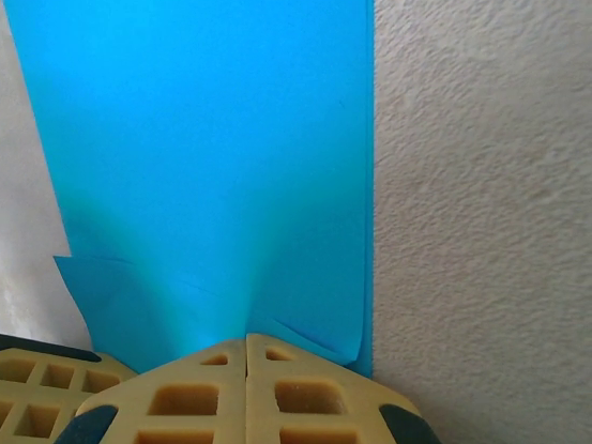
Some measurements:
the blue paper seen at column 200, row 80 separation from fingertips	6.0 cm.
